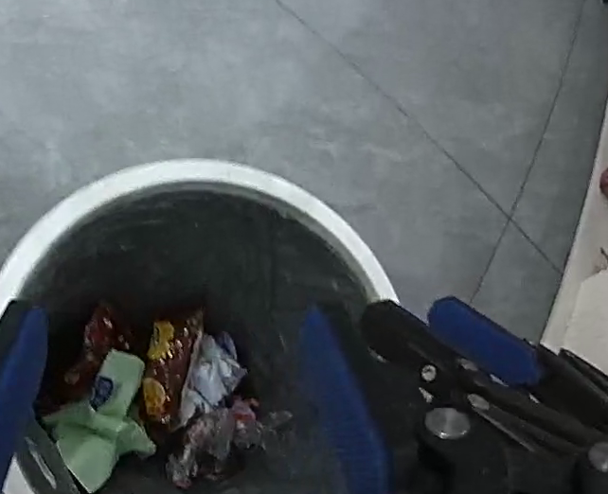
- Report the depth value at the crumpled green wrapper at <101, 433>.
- About 37.9 cm
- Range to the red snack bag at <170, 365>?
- About 41.3 cm
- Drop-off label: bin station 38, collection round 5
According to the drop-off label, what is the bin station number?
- Station 38
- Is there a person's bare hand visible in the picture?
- No, there isn't.
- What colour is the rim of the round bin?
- The rim of the bin is white.
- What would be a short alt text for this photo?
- Gripper above a bin of crumpled wrappers
